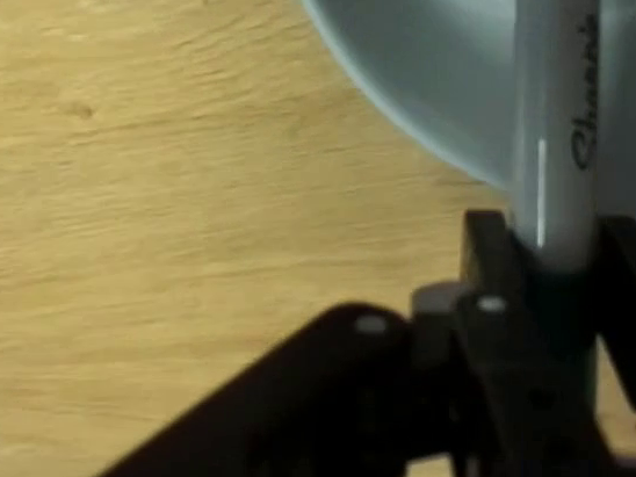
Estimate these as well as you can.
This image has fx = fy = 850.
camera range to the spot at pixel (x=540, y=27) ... 15.0 cm
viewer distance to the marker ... 14.9 cm
